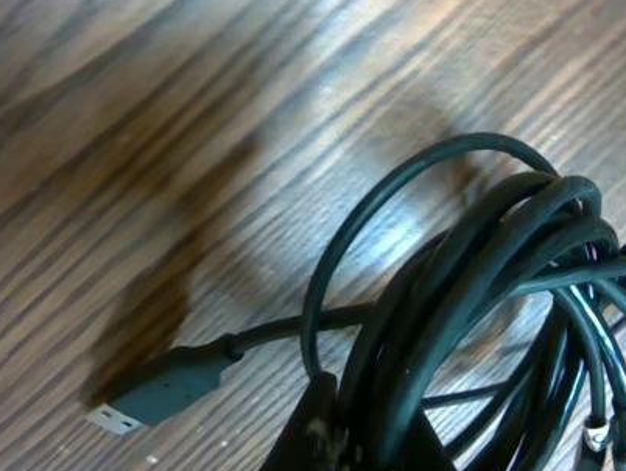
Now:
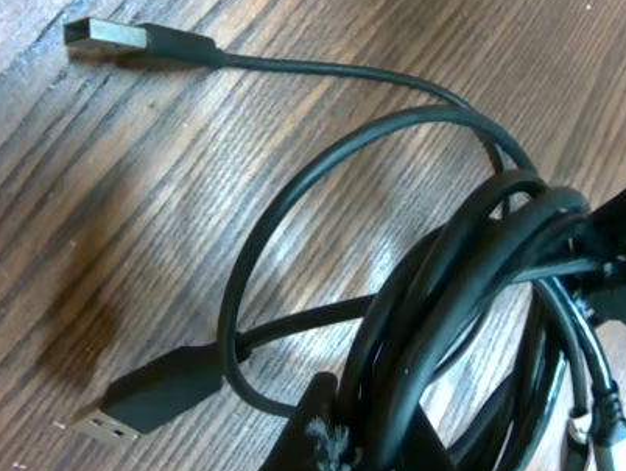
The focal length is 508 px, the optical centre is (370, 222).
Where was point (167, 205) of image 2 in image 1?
[417, 72]
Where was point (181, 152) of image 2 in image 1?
[445, 18]
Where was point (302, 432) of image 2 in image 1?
on the gripper
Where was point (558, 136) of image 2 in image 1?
out of view
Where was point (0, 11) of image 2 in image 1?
out of view
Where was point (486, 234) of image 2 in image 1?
on the gripper
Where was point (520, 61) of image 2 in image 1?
out of view
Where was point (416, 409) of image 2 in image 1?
on the gripper
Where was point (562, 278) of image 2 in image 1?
on the gripper
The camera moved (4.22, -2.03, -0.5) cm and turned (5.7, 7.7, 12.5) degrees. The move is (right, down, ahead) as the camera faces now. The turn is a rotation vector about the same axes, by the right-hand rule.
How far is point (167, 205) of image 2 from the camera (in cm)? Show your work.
Same point in image 1: (417, 72)
Lens distortion: small
Without the rotation = (417, 72) rotated by (-5.7, -7.7, -12.5) degrees = (321, 126)
Parallax in x = 321 - 167 = 154 px
Pixels from centre = 321 - 370 = -49 px
Depth = (focal length · move right - pixels from centre · move ahead) / parallax = (508 · 4.22 - (-49) · (-0.5)) / 154 = (2143.76 - 24.5) / 154 = 2119.26 / 154 = 13.8 cm
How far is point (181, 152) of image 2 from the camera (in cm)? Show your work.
Same point in image 1: (445, 18)
Lens distortion: small
Without the rotation = (445, 18) rotated by (-5.7, -7.7, -12.5) degrees = (337, 72)
Parallax in x = 337 - 181 = 156 px
Pixels from centre = 337 - 370 = -33 px
Depth = (focal length · move right - pixels from centre · move ahead) / parallax = (508 · 4.22 - (-33) · (-0.5)) / 156 = (2143.76 - 16.5) / 156 = 2127.26 / 156 = 13.6 cm
